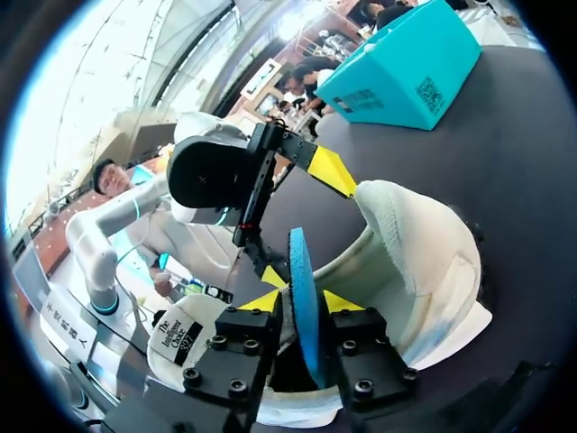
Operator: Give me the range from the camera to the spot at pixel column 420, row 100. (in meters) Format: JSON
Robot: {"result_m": 0.178}
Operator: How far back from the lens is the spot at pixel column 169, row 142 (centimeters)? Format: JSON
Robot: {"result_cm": 480.1}
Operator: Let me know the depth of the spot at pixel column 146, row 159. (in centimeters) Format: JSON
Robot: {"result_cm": 404.4}
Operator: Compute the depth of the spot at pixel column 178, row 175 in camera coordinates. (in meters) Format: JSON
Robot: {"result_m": 0.136}
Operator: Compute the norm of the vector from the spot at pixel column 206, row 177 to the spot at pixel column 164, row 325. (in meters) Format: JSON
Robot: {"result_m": 0.128}
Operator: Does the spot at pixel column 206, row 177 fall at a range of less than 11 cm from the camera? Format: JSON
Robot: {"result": false}
